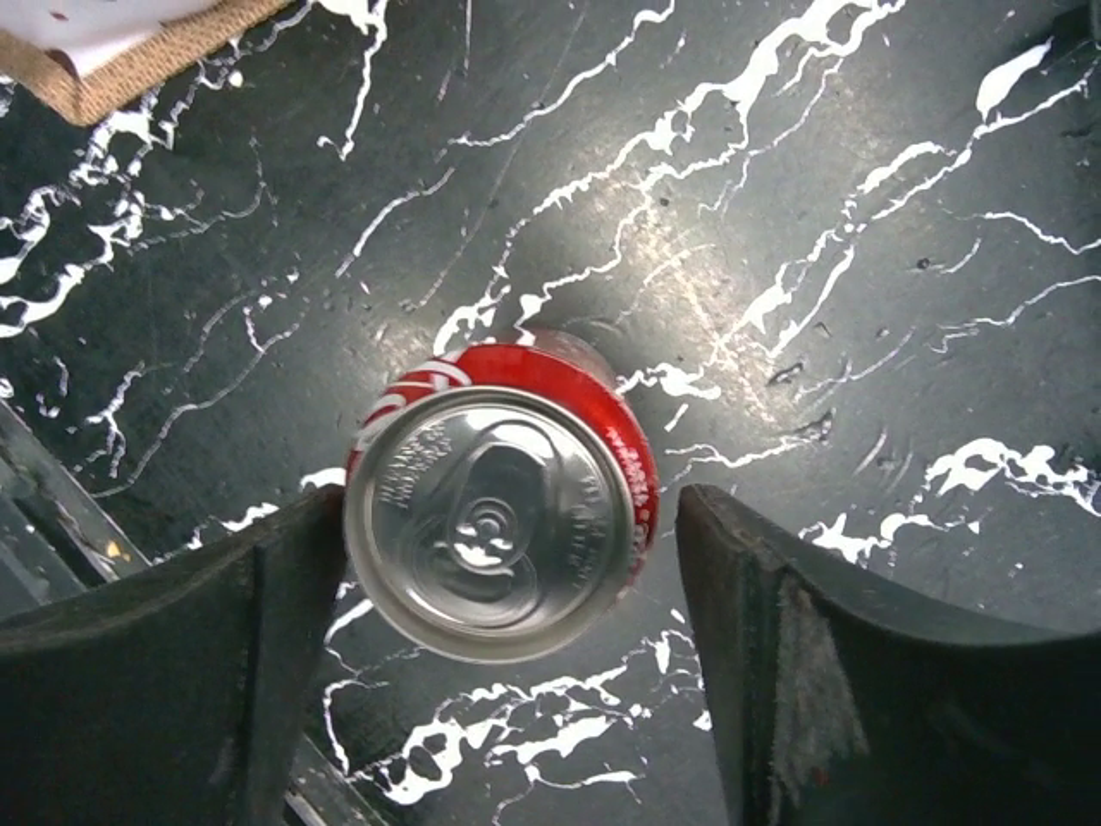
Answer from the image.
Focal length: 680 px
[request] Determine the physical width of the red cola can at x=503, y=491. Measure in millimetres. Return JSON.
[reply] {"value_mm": 61}
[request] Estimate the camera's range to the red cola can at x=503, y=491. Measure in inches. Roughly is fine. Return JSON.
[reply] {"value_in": 5}
